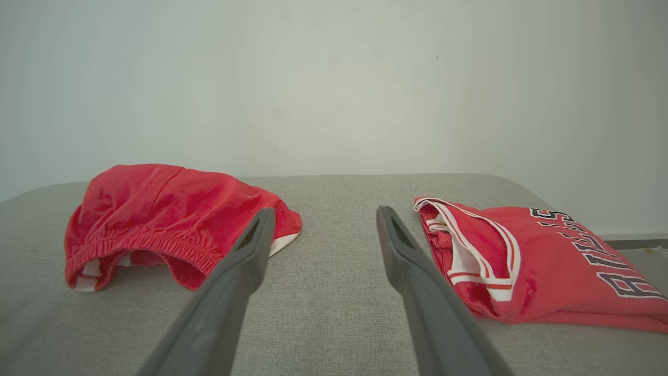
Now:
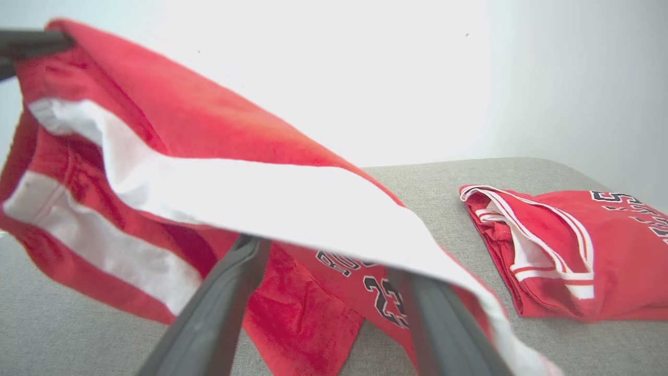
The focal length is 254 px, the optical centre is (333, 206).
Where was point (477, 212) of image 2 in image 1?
[427, 221]
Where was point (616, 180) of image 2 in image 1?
[566, 199]
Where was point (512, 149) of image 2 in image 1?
[474, 166]
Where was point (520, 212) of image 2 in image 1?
[463, 223]
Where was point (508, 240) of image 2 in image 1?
[449, 248]
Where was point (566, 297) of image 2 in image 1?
[487, 299]
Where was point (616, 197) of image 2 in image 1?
[552, 215]
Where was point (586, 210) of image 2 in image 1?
[522, 225]
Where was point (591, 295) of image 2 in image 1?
[508, 298]
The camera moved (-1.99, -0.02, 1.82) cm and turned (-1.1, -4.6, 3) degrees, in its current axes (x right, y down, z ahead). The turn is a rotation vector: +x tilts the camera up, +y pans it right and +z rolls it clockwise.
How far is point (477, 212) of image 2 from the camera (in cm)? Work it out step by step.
In image 1: (427, 221)
Lens distortion: small
With the camera's turn undone = (427, 221) rotated by (1.1, 4.6, -3) degrees = (451, 211)
Parallax in x = 451 - 477 = -26 px
Pixels from centre = 451 - 333 = 118 px
Depth = (focal length * move right - pixels from centre * move ahead) / parallax = (254 * (-1.99) - 118 * 1.82) / (-26) = (-505.46 - 214.76) / (-26) = -720.22 / (-26) = 27.7 cm
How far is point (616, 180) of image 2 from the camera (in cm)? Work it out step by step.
In image 1: (566, 199)
Lens distortion: too large to triangulate
Depth by eye ~ 59.9 cm
